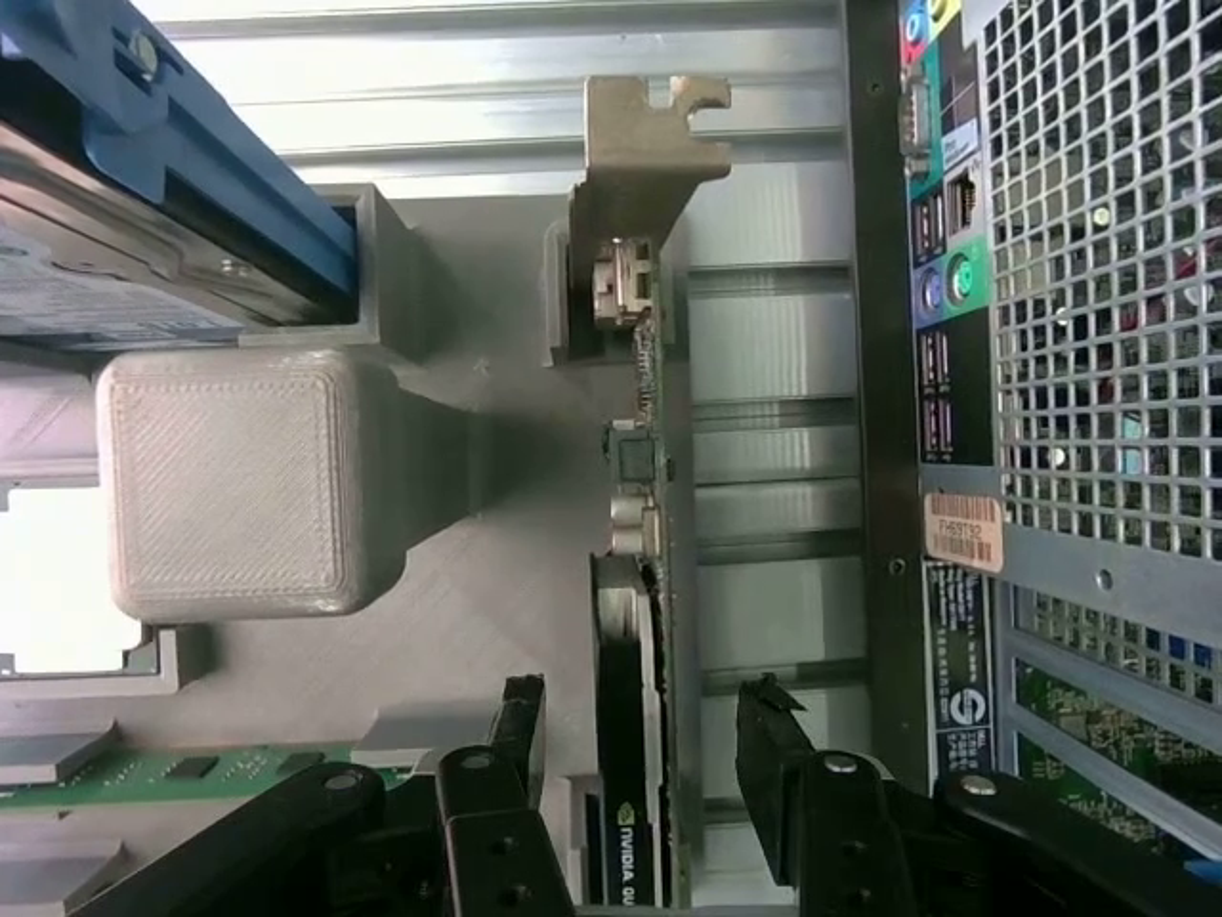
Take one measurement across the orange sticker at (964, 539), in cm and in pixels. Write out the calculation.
Physical size ≈ 1.7 cm
Edge pixels: (964, 495), (964, 564)
Size in pixels = 564 - 495 = 69 px
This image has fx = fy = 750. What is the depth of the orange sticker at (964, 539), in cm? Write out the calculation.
Distance = focal length * physical size / size in pixels = 750 * 1.7 / 69 = 18.5 cm
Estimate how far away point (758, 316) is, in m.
0.226
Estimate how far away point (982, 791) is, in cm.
9.4
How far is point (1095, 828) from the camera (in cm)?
8.6
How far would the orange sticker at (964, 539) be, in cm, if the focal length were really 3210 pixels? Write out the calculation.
Distance = focal length * physical size / size in pixels = 3210 * 1.7 / 69 = 79.1 cm
